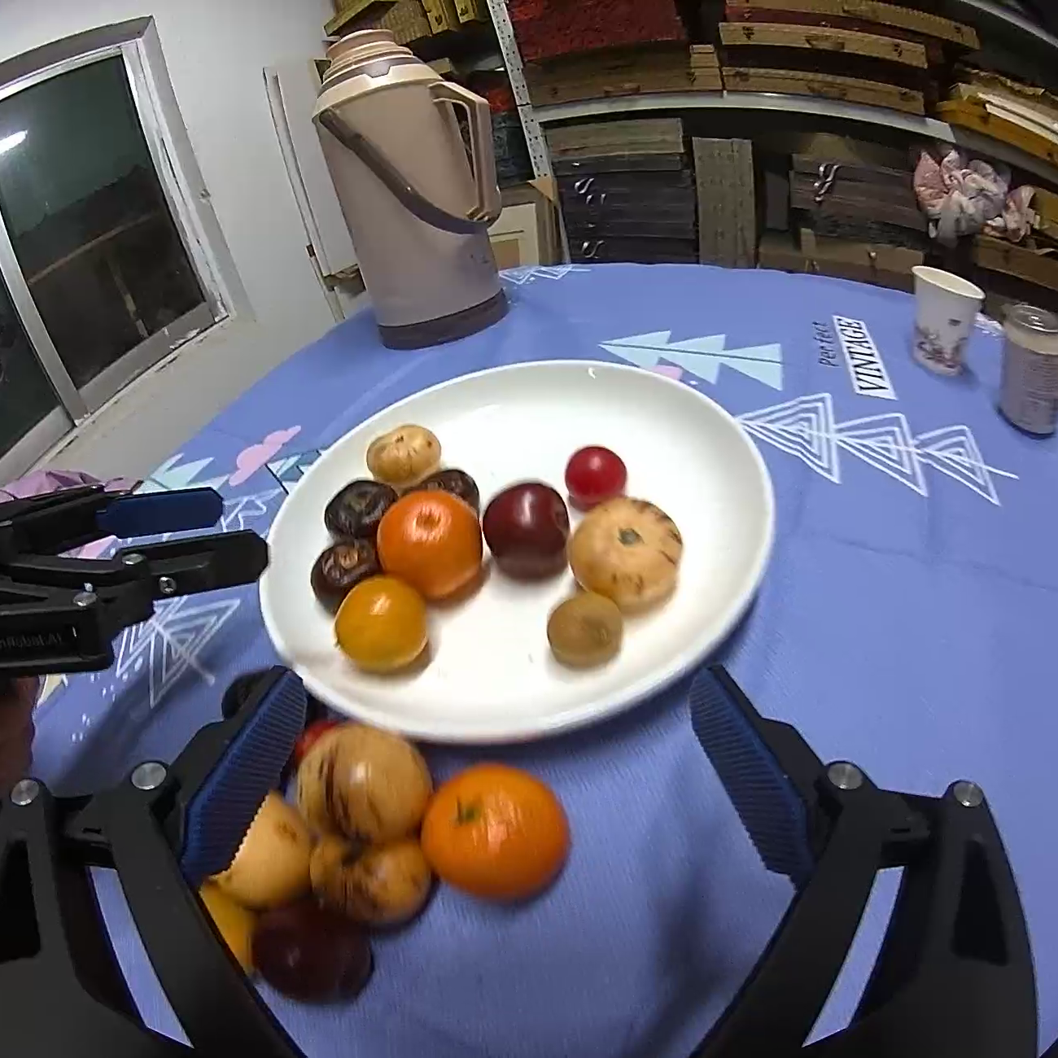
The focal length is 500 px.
In the photo, is the loose orange at (x=495, y=831) further right or further left than the white plate at (x=666, y=407)?
A. right B. left
-> B
I need the white plate at (x=666, y=407) at the plated orange at (x=428, y=540). Do I move it left or right in the picture?
A. left B. right
-> A
Would getting the plated orange at (x=428, y=540) to the loose orange at (x=495, y=831) involve moving it closer to the camera or farther from the camera?
A. farther B. closer
-> B
The white plate at (x=666, y=407) is staying where it is; to get the loose orange at (x=495, y=831) there, must it go farther from the camera or closer to it?
A. farther B. closer
-> A
So the gripper opens to 9.2 cm. Is the plated orange at (x=428, y=540) too wide for it?
A. Yes B. No
-> B
In the image, to move the loose orange at (x=495, y=831) to the white plate at (x=666, y=407), is the direction down or up?
A. down B. up
-> B
which way does the plated orange at (x=428, y=540) move in the image to get to the loose orange at (x=495, y=831), up or down?
A. down B. up
-> A
